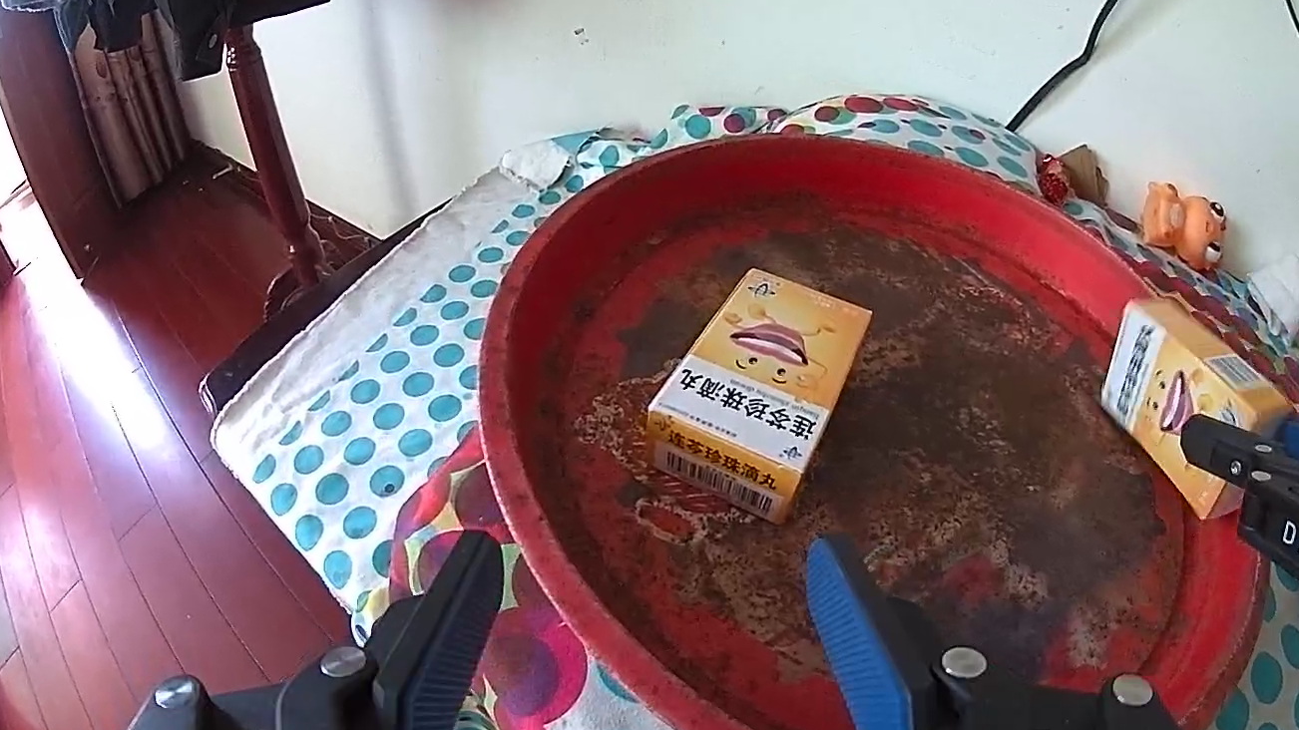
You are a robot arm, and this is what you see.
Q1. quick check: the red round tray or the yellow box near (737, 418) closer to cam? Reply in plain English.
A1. The yellow box is the nearer one.

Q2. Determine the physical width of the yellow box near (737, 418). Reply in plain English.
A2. Somewhere near 2.0 inches.

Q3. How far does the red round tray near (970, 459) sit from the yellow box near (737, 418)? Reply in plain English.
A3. roughly 4.0 inches

